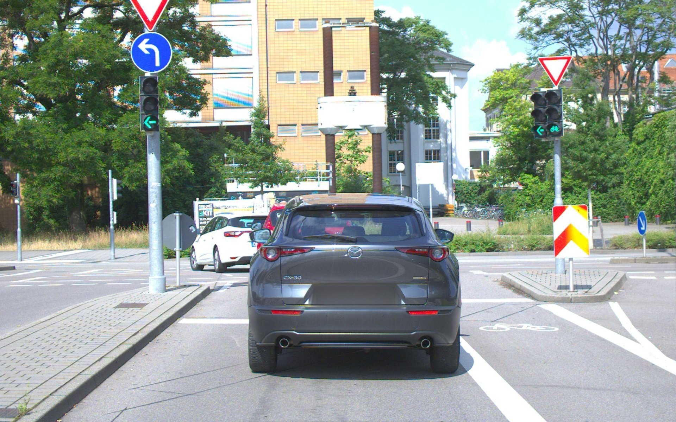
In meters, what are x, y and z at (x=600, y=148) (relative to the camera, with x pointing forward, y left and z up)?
(42.79, -9.39, 2.03)

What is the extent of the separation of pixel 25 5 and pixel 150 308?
43.3 m

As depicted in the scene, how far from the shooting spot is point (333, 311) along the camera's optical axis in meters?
9.29

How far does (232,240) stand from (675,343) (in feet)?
54.4

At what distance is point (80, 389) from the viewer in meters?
8.77

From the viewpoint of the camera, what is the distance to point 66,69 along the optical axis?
2148 inches

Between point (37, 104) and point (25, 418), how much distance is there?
6173 cm

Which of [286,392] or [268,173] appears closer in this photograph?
[286,392]

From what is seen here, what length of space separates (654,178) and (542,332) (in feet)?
176

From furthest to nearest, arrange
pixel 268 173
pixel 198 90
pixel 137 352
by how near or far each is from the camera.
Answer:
pixel 198 90 > pixel 268 173 > pixel 137 352

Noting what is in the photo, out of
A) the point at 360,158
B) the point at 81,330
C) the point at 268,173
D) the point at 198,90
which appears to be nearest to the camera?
the point at 81,330

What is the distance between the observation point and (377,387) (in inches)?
380

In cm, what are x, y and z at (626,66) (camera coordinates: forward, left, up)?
(7193, -1731, 832)

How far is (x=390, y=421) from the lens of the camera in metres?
8.23

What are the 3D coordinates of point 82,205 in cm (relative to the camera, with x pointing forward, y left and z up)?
(6081, 1278, 7)

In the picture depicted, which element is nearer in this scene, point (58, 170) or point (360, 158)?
point (58, 170)

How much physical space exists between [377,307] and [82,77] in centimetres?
4738

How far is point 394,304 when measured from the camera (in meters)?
9.39

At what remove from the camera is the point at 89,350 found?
10907 millimetres

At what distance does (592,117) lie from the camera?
141ft

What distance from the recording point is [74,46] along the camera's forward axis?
177 feet

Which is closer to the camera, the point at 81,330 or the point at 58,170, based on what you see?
the point at 81,330

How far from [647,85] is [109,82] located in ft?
109
